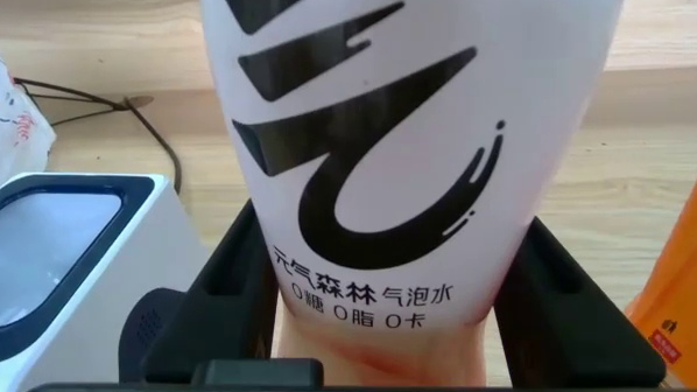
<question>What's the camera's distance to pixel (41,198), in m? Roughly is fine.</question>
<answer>0.18 metres</answer>
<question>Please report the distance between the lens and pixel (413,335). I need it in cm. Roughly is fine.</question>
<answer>8 centimetres</answer>
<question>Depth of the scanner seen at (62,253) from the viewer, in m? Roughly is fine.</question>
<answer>0.16 metres</answer>
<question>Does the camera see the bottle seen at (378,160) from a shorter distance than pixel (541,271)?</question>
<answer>yes</answer>
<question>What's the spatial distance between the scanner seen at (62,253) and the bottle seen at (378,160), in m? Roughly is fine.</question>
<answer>0.16 metres</answer>
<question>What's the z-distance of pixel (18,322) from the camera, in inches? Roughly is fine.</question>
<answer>5 inches</answer>
